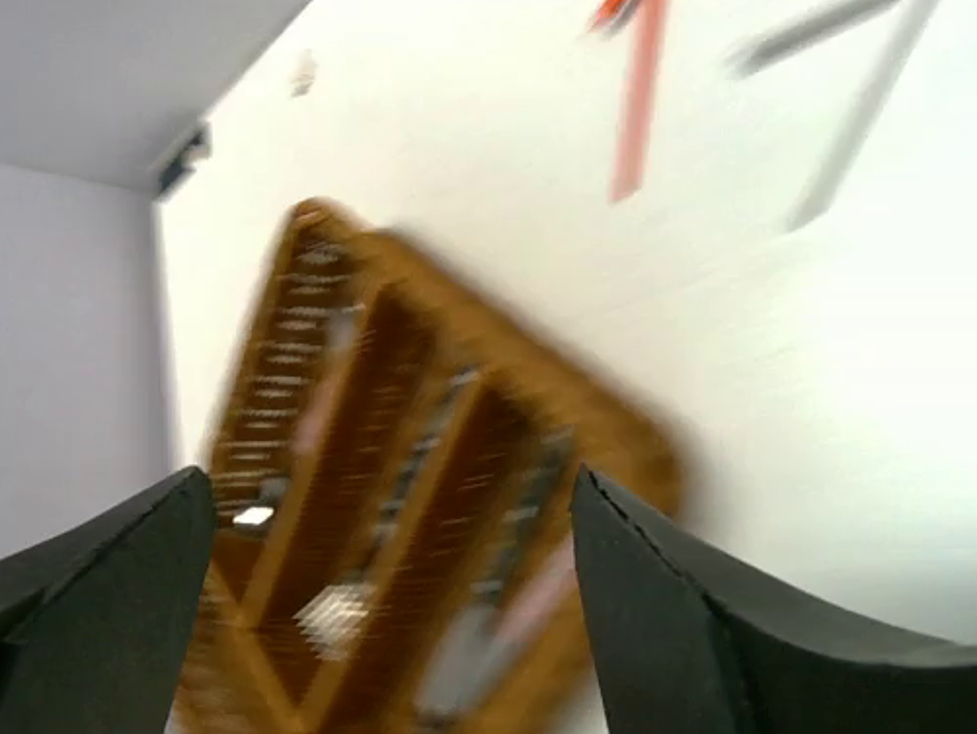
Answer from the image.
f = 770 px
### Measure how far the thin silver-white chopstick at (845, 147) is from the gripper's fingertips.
Close to 24.7 centimetres.

